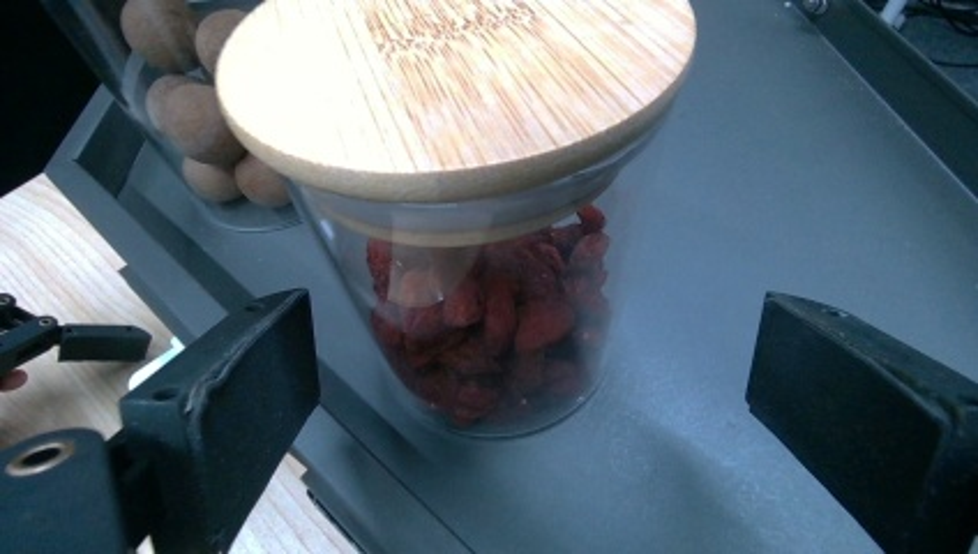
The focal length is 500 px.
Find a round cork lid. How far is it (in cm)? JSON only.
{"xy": [404, 100], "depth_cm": 6.1}
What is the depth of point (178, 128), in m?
0.141
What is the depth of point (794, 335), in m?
0.079
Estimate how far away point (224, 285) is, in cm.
15.5
